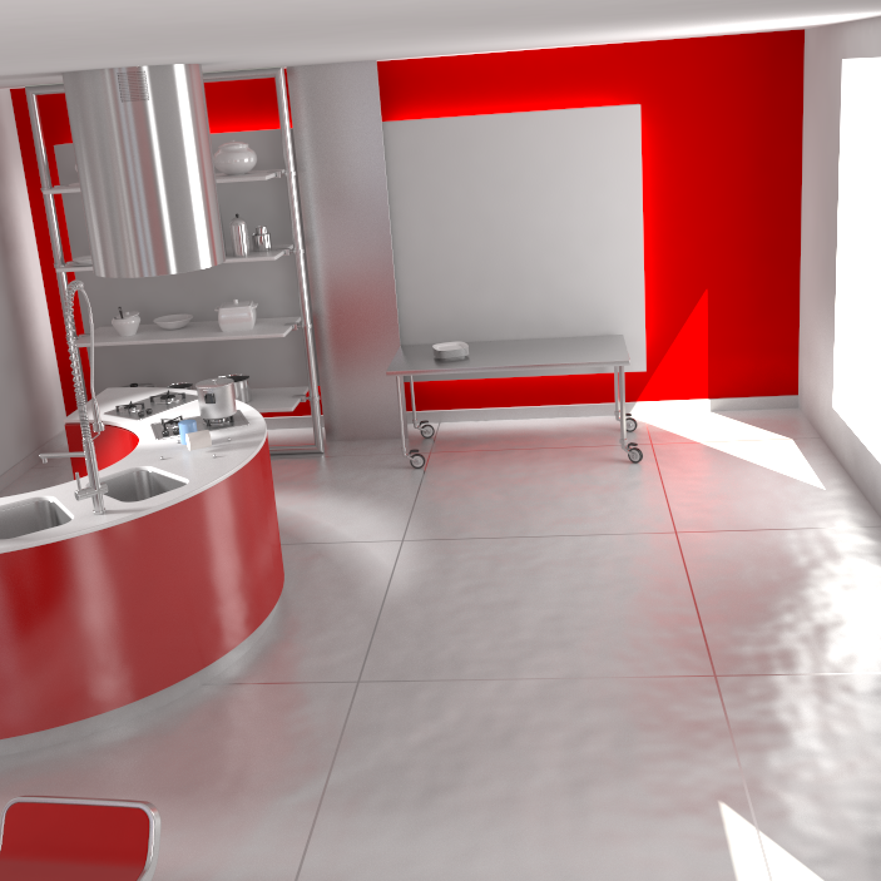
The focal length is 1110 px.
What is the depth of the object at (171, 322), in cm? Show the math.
Edge pixels: (153, 322), (192, 319)
True size ≈ 27.1 cm
Size in the image = √((192 − 153)² + (322 − 319)²) = 39 px
Distance = focal length × true size / size in the image = 1110 × 27.1 / 39 = 771.3 cm
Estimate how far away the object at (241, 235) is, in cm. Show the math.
Edge pixels: (236, 213), (243, 257)
True size ≈ 28.9 cm
Size in the image = √((243 − 236)² + (257 − 213)²) = 45 px
Distance = focal length × true size / size in the image = 1110 × 28.9 / 45 = 712.9 cm
